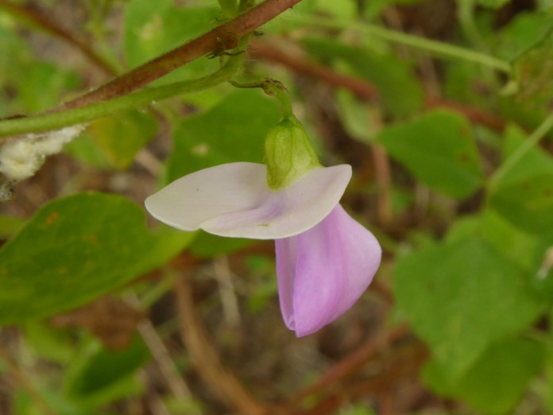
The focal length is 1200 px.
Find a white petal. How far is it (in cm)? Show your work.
Pixel: (249, 201)
Opposite edges: (146, 205), (342, 194)
Span in pixels = sqrt((342 - 146)^2 + (205 - 194)^2) = 196 px
Actual span ≈ 2.1 cm
Depth = focal length * actual span / span in pixels = 1200 * 2.1 / 196 = 12.9 cm
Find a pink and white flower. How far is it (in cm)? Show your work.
Pixel: (294, 227)
Opposite edges: (183, 176), (370, 281)
Span in pixels = sqrt((370 - 183)^2 + (281 - 176)^2) = 214 px
Actual span ≈ 2.3 cm
Depth = focal length * actual span / span in pixels = 1200 * 2.3 / 214 = 12.9 cm
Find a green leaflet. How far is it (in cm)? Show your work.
Pixel: (462, 300)
Opposite edges: (394, 275), (527, 324)
Span in pixels = sqrt((527 - 394)^2 + (324 - 275)^2) = 142 px
Actual span ≈ 2.4 cm
Depth = focal length * actual span / span in pixels = 1200 * 2.4 / 142 = 20.3 cm
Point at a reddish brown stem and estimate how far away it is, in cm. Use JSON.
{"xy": [232, 26], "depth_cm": 12.2}
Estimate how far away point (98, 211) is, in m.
0.150
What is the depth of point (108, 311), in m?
0.223
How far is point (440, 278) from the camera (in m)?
0.210
